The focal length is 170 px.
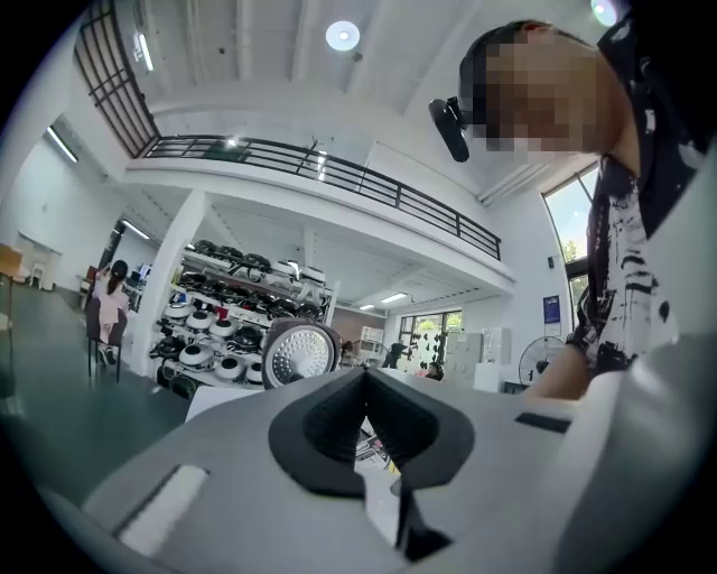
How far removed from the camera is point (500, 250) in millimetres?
3080

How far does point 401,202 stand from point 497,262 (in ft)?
6.924

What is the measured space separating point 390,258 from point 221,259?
8.600ft

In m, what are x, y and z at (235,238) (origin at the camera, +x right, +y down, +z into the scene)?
(-2.959, -1.082, 3.378)

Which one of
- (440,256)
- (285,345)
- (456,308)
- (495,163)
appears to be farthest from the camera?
(456,308)

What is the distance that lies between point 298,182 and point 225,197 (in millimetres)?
972

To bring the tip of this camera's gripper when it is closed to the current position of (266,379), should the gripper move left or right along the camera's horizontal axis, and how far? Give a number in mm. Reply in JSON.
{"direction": "left", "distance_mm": 283}

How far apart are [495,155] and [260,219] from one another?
16.052ft

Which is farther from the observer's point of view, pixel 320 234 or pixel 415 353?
pixel 415 353

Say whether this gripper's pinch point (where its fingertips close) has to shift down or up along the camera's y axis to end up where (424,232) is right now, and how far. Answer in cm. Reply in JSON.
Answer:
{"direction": "up", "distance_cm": 75.8}

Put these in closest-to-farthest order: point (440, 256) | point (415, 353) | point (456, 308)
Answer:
point (440, 256) → point (456, 308) → point (415, 353)

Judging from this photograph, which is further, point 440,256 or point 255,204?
point 440,256

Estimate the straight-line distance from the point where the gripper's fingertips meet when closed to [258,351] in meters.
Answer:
1.933

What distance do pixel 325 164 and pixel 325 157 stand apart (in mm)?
146

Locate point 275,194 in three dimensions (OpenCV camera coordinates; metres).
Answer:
(-1.037, -1.075, 1.761)

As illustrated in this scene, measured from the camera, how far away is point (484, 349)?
104.68 inches

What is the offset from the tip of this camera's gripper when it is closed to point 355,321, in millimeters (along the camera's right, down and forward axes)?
(-263, 1507, 6906)

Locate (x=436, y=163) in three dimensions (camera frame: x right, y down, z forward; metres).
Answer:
(1.635, -2.661, 3.079)

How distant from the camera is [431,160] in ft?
10.057

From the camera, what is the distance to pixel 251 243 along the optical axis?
3.526 metres

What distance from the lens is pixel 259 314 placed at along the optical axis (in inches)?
60.21

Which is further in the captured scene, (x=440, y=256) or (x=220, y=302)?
(x=440, y=256)

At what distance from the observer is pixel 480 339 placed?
9.095 feet

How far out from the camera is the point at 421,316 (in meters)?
5.813

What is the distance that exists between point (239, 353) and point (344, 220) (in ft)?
6.059

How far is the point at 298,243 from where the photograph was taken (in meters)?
3.200

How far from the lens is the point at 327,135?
3.916 metres
